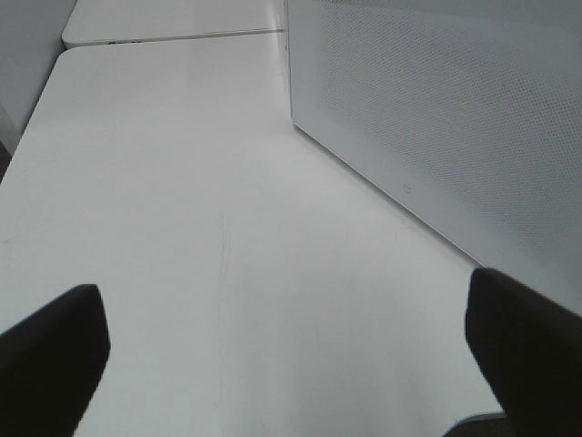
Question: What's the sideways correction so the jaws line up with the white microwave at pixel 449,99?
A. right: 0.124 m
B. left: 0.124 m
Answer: A

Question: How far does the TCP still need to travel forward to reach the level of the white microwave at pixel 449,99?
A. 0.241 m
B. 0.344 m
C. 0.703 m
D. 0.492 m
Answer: A

